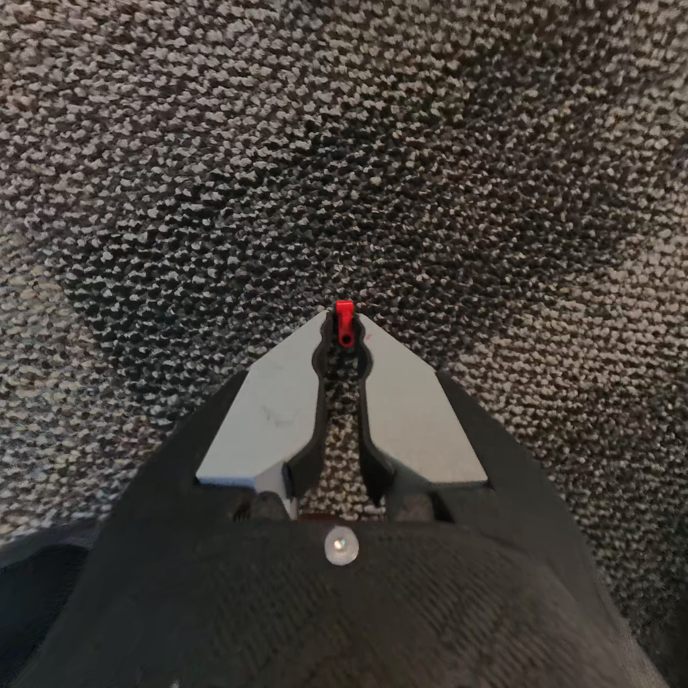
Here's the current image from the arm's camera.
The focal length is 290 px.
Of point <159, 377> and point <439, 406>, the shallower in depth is point <439, 406>.
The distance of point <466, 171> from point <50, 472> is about 10.5 inches.
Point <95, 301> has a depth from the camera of 5.7 inches.
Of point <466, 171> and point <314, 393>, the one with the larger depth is point <466, 171>.
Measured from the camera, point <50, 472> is 5.9 inches away.
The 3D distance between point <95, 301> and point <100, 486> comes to 3.8 inches.
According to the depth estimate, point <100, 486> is 6.0 inches from the camera.
